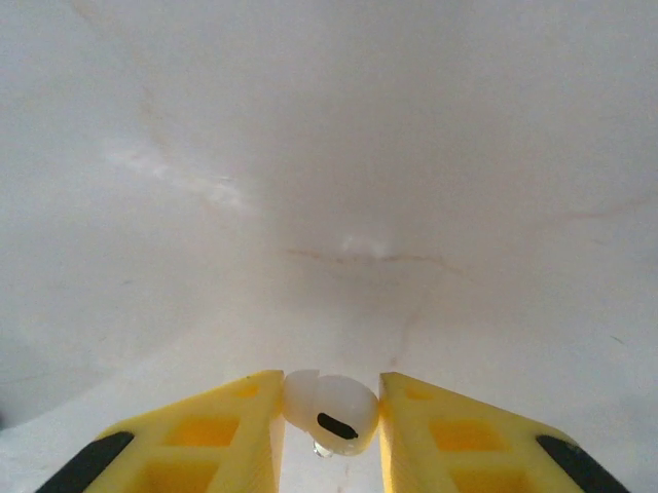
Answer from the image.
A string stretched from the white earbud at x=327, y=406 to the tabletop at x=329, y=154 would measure 0.051 m.
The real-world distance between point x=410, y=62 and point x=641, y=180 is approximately 0.051 m.
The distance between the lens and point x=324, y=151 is 0.083 m.
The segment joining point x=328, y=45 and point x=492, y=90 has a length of 0.031 m.
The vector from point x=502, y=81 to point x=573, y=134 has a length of 0.017 m.
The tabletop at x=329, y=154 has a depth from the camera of 0.083 m.
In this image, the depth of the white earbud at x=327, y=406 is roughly 0.080 m.
